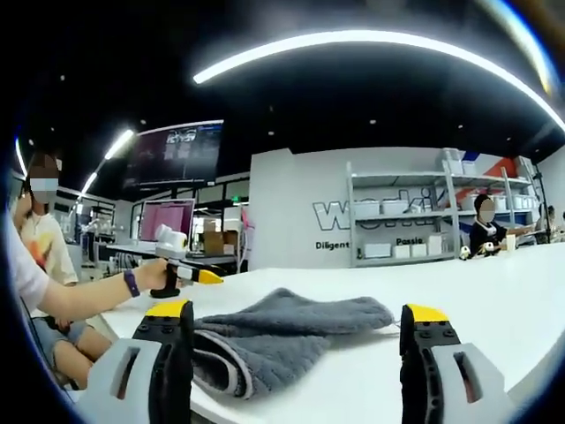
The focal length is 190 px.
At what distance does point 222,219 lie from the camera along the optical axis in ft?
12.776

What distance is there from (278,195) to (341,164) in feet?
3.820

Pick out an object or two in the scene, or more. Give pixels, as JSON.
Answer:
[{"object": "table", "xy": [494, 291]}]

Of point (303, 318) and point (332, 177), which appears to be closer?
point (303, 318)

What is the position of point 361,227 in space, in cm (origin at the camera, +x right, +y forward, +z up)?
(102.8, 273.4, -9.8)

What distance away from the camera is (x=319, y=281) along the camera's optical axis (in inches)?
31.32

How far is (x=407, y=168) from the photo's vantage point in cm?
268.5

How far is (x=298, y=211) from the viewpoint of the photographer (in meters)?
2.981

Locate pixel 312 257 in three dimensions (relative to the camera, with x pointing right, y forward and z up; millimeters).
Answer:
(280, 2859, -563)

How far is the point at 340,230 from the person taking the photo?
282.3 centimetres

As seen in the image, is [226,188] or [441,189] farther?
[226,188]

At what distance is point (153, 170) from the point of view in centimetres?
70.9

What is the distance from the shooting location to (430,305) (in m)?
0.321

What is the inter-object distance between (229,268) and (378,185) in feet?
8.654

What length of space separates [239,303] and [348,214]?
2598 millimetres

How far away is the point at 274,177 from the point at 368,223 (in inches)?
66.57

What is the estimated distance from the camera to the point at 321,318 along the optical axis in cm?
24.1

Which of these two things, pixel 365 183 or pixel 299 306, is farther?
pixel 365 183
